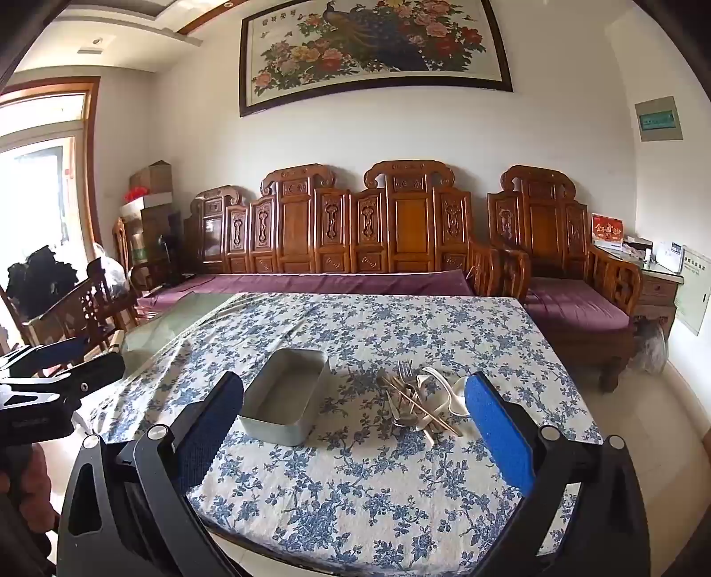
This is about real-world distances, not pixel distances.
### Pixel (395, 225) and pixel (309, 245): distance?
53.3 cm

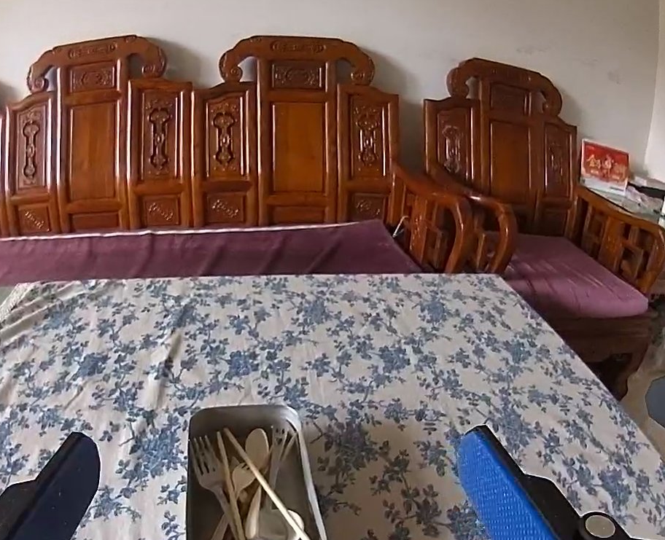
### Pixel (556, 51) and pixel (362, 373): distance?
168.3 cm

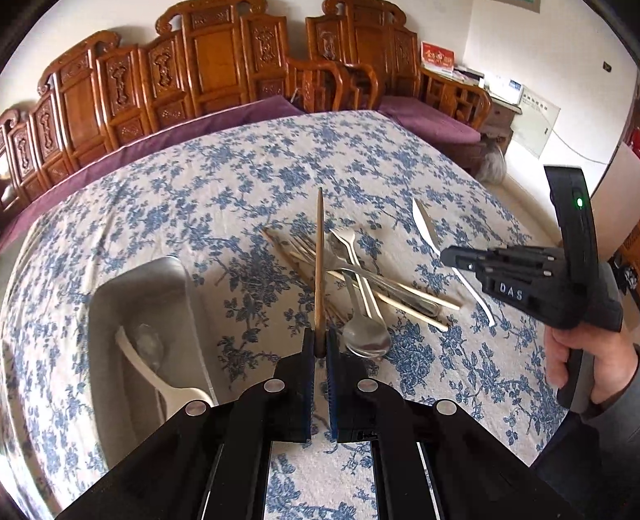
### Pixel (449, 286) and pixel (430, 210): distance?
13.8 cm

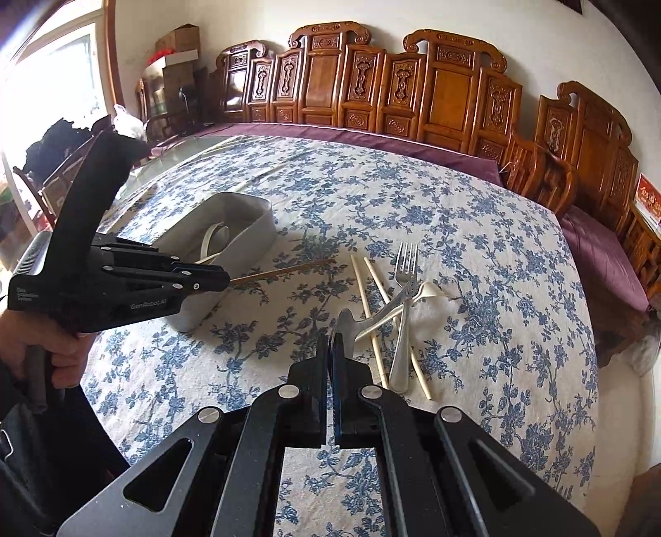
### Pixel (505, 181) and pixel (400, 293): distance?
92.2 cm

